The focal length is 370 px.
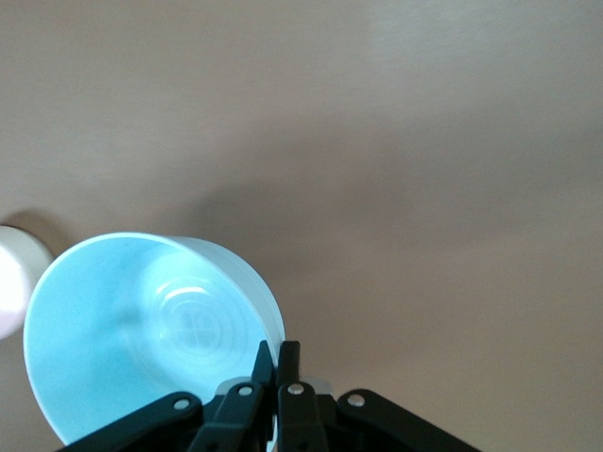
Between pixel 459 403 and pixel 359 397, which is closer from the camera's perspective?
pixel 359 397

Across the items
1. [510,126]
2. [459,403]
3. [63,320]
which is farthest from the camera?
[459,403]

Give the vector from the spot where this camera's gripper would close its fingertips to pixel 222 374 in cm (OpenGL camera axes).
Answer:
(-3.3, -2.1, -3.5)

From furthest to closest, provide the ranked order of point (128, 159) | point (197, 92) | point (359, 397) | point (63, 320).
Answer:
point (128, 159) > point (197, 92) > point (63, 320) > point (359, 397)

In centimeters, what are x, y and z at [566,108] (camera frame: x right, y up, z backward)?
(21.2, 9.6, -29.1)

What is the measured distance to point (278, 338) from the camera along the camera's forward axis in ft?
0.51

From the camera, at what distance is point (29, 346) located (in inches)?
6.34

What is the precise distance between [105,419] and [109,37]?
1.023ft

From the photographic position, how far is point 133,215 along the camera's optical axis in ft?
1.26

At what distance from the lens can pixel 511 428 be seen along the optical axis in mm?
414

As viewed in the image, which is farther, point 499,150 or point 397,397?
point 397,397

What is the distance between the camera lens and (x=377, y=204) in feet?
1.12

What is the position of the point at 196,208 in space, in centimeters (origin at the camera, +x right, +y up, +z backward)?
(-11.0, 1.9, -37.2)

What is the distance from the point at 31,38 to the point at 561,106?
1.531 ft

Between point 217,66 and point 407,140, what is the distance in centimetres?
17.9

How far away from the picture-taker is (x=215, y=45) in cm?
31.3

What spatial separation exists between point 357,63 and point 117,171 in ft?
0.84

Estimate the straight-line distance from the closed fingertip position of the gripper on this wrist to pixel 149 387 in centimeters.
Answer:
8.2

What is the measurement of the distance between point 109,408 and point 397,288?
272mm

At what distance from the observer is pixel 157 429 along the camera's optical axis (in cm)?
9.8

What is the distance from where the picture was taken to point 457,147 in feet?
1.03

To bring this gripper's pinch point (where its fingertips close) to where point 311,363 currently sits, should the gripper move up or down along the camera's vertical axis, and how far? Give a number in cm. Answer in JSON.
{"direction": "down", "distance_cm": 9.9}

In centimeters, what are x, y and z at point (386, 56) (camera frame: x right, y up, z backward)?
(6.8, 13.9, -29.6)

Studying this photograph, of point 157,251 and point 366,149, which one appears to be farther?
point 366,149

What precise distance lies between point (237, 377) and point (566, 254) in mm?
315

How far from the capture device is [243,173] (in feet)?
1.15

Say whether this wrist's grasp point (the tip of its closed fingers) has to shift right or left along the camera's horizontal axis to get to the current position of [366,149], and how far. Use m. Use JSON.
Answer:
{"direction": "right", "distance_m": 0.067}
